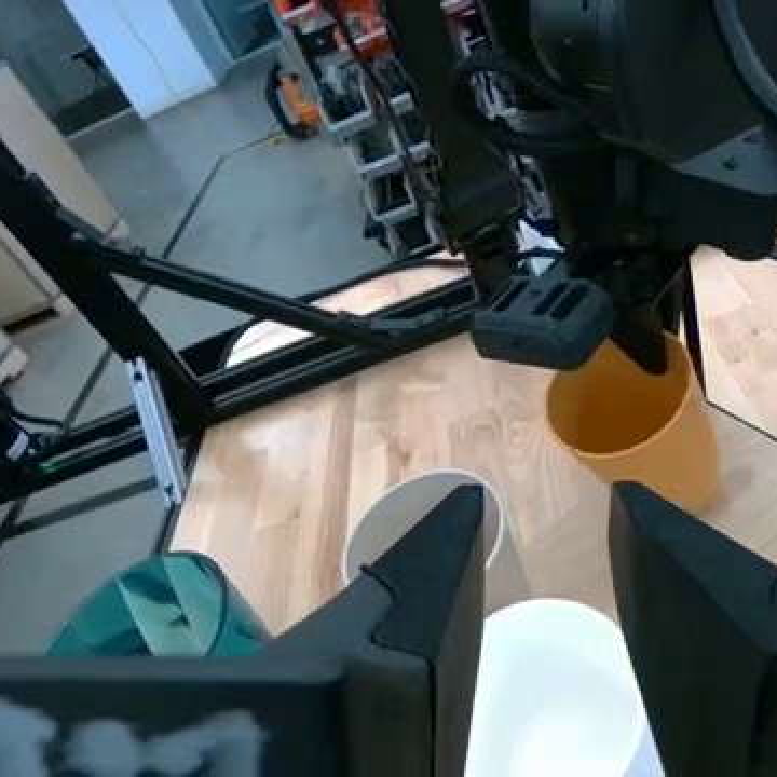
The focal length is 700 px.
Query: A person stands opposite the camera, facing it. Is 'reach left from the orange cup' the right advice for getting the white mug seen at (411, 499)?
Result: no
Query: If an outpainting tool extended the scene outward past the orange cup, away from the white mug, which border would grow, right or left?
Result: right
